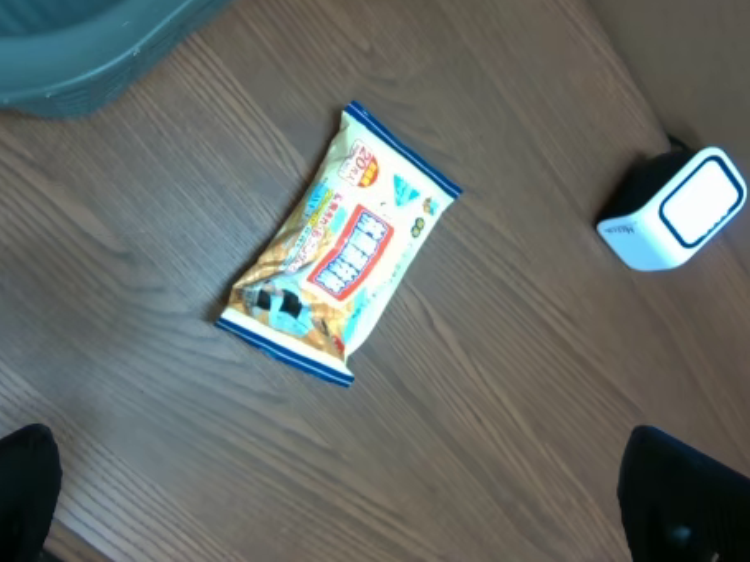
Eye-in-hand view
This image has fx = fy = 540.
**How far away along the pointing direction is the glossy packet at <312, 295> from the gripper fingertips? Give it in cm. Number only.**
32.7

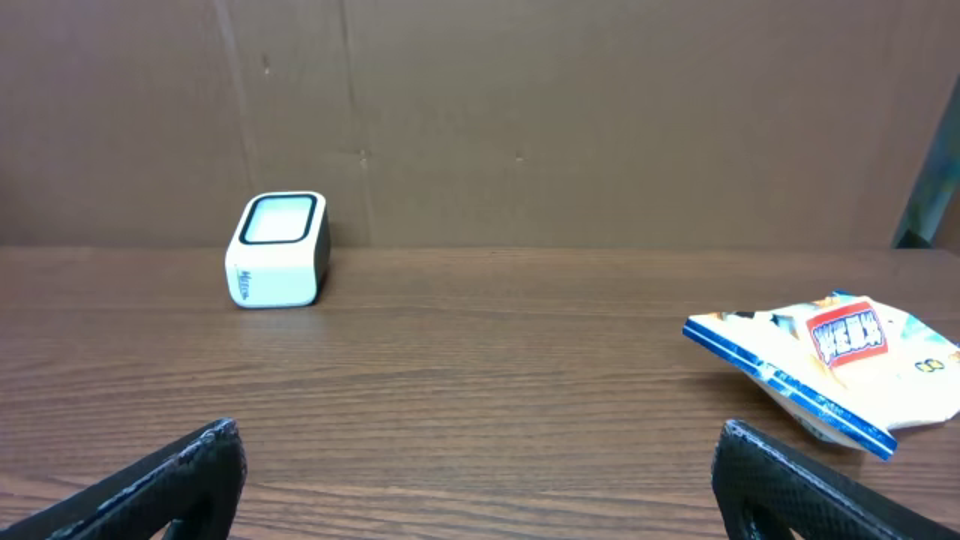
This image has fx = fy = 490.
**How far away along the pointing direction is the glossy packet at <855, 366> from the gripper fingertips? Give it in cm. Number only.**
22.4

